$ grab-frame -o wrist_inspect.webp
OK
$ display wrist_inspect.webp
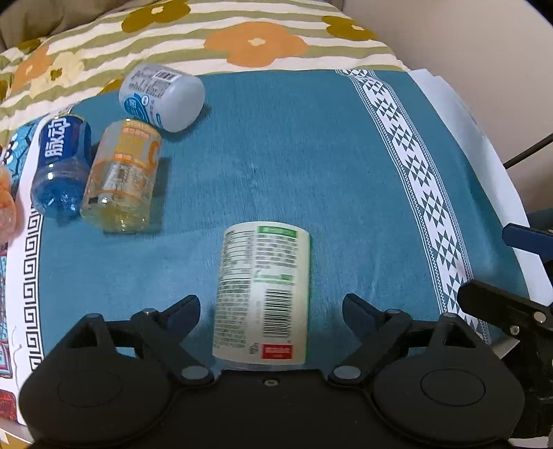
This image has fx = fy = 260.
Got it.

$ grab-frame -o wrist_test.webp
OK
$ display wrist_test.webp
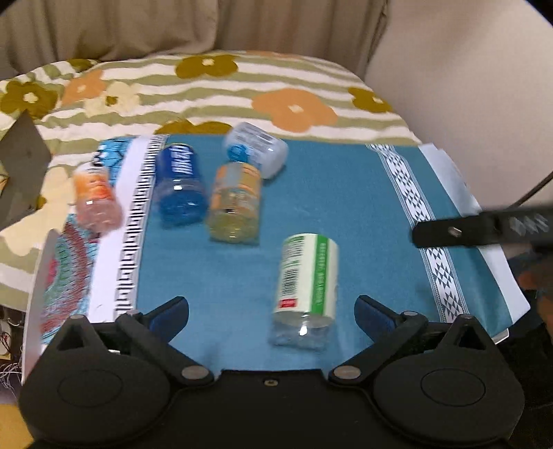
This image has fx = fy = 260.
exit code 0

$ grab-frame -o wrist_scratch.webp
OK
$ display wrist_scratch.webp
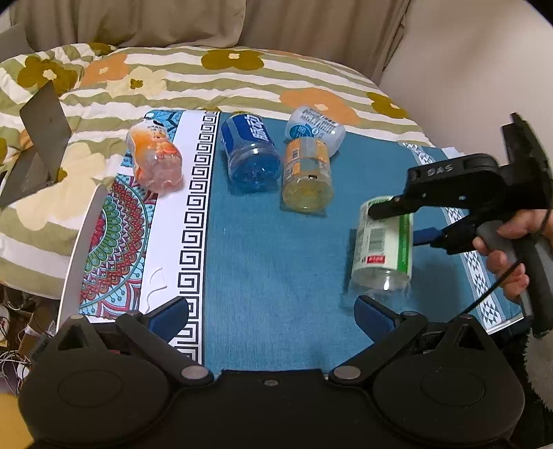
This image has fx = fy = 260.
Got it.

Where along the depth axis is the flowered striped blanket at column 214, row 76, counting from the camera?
Roughly 31.5 inches.
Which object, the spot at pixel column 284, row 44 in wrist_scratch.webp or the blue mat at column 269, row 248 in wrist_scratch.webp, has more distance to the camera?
The spot at pixel column 284, row 44 in wrist_scratch.webp.
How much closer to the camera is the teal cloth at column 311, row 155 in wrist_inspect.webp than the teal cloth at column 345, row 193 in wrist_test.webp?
5.2 inches.
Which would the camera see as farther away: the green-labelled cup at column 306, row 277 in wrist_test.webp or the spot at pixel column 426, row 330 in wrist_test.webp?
The green-labelled cup at column 306, row 277 in wrist_test.webp.
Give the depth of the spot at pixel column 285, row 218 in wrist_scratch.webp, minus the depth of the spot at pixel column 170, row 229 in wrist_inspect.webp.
3.9 inches.
